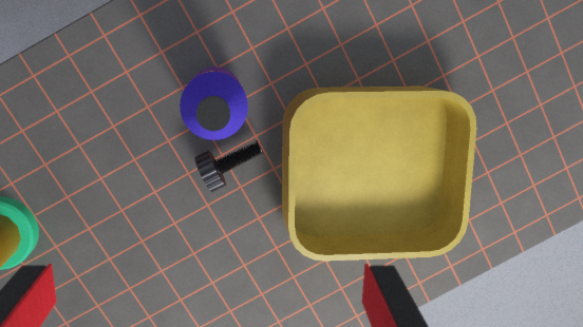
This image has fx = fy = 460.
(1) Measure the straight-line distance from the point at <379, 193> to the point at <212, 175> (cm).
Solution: 22.4 cm
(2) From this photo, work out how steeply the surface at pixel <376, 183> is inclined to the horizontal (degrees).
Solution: 0°
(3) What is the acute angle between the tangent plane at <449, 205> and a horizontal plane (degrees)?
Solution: 90°
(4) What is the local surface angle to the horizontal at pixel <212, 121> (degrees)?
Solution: 0°
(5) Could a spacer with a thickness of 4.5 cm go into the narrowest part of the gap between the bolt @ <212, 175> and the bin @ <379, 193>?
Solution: No
